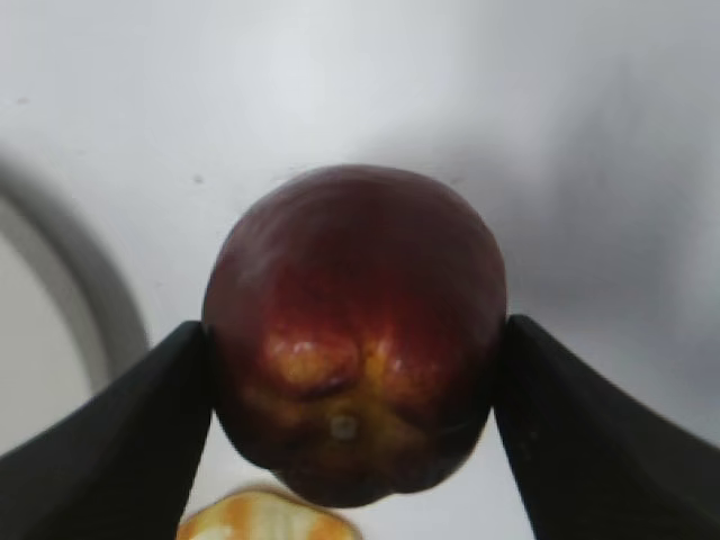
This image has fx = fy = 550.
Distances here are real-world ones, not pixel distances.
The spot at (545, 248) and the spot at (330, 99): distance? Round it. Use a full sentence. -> The direct distance between the spot at (545, 248) and the spot at (330, 99) works out to 9 cm.
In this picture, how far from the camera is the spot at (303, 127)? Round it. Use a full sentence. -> The estimated depth of the spot at (303, 127) from the camera is 19 cm.
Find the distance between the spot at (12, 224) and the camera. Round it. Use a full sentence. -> The distance between the camera and the spot at (12, 224) comes out to 19 cm.
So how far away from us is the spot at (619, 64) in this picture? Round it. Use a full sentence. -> The distance between the camera and the spot at (619, 64) comes out to 17 cm.
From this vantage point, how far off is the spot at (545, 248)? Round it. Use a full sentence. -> In camera coordinates, the spot at (545, 248) has a depth of 19 cm.
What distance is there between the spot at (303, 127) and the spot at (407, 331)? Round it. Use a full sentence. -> The straight-line distance between the spot at (303, 127) and the spot at (407, 331) is 11 cm.
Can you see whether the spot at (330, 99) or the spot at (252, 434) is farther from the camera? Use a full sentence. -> Between the spot at (330, 99) and the spot at (252, 434), the one lying at greater depth is the spot at (330, 99).
